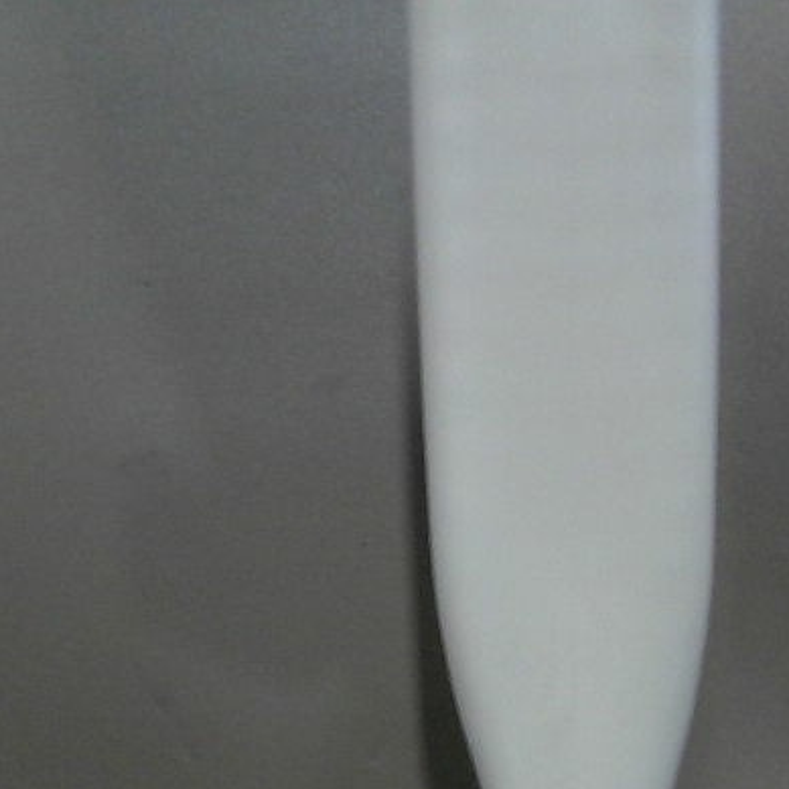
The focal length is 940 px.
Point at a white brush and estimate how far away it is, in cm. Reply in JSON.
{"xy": [566, 108], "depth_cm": 11.0}
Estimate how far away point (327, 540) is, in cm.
22.4
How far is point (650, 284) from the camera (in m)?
0.113
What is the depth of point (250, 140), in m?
0.217
